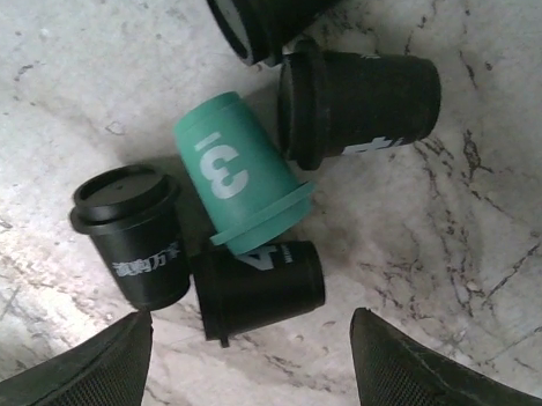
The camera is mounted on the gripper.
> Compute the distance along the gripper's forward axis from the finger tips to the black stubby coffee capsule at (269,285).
1 centimeter
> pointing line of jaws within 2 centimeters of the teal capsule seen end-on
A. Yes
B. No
B. No
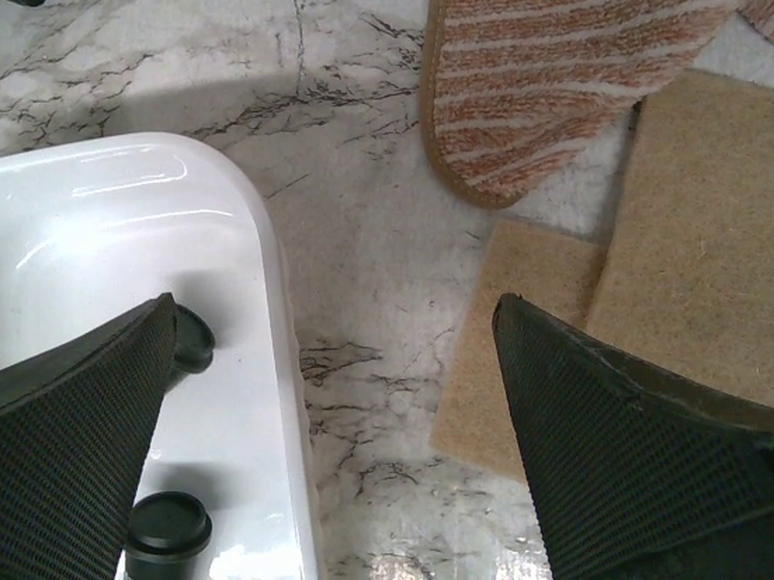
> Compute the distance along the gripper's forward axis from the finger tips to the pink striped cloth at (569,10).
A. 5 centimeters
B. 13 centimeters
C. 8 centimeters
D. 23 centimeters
B. 13 centimeters
